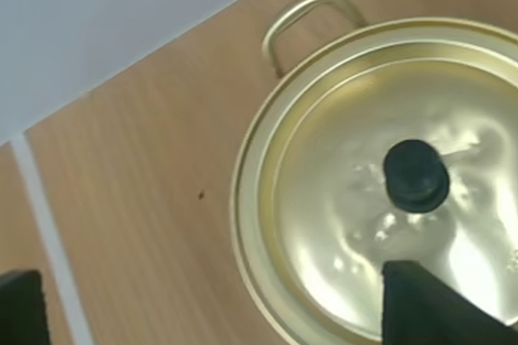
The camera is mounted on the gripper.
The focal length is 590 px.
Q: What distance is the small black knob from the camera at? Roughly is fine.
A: 23 centimetres
